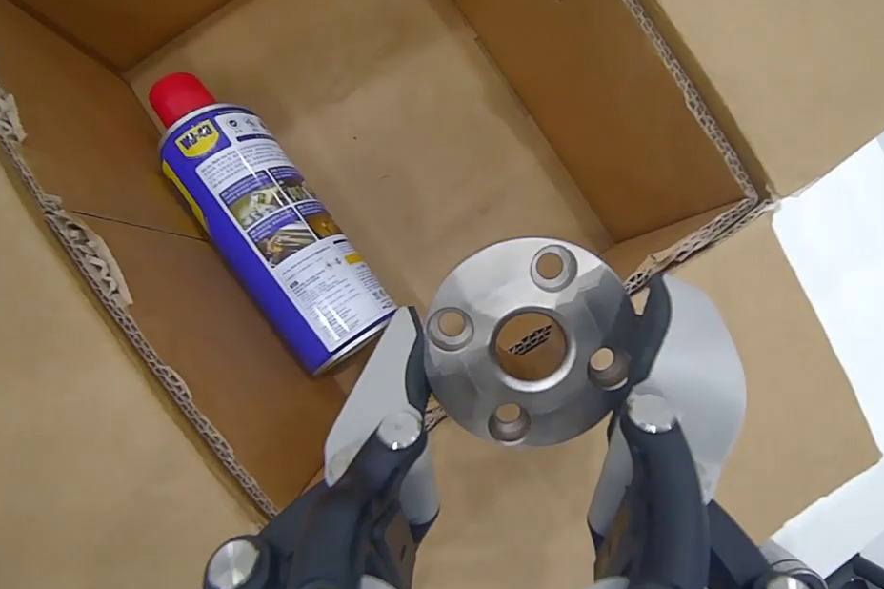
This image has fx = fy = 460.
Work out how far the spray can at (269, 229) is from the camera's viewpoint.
0.246 m
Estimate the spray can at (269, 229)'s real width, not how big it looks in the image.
0.062 m
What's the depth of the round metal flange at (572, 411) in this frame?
0.113 m
